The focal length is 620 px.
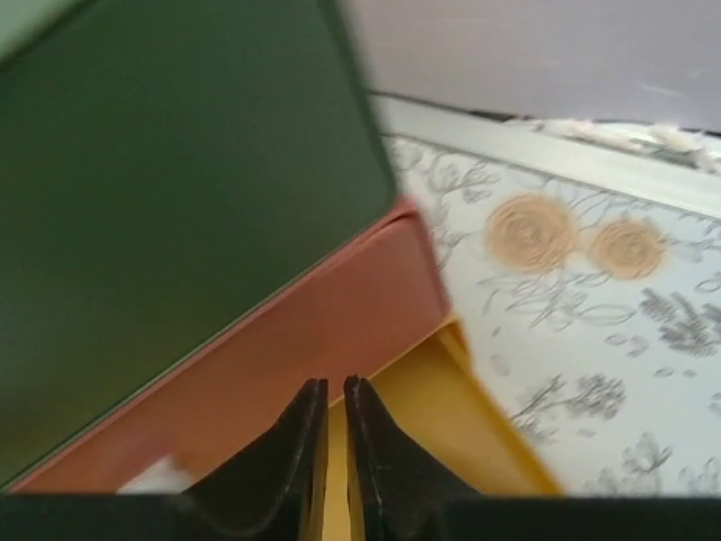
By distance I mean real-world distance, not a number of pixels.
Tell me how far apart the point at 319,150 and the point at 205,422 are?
78 mm

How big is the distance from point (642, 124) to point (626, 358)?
0.403ft

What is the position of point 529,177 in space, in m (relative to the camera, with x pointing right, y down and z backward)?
(0.078, -0.042, -0.289)

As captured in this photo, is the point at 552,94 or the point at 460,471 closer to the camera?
the point at 460,471

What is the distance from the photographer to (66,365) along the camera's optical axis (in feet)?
0.348

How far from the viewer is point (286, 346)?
0.471ft

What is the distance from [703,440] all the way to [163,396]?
19.9 centimetres

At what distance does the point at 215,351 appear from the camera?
129mm

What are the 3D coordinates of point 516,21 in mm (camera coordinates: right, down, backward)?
(69, -110, -280)

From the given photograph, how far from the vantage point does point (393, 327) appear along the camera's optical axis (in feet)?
0.549

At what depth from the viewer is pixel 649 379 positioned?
0.788ft

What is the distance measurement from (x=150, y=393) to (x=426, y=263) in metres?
0.072

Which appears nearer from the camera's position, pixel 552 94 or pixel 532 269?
pixel 532 269

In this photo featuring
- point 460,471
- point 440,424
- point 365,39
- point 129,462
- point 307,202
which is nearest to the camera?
point 460,471

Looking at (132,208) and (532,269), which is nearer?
(132,208)

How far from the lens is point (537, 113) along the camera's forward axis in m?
0.316

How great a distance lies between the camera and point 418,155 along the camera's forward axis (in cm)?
31.0

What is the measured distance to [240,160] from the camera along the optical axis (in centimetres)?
9.7

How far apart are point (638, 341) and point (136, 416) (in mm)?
198

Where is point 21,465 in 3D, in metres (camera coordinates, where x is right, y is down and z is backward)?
(-0.069, 0.039, -0.119)

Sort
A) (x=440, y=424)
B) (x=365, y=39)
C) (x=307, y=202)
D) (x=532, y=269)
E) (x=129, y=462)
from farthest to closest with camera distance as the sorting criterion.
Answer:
(x=365, y=39), (x=532, y=269), (x=440, y=424), (x=129, y=462), (x=307, y=202)

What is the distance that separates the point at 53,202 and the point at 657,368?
0.750 ft

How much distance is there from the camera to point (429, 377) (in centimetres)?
25.5
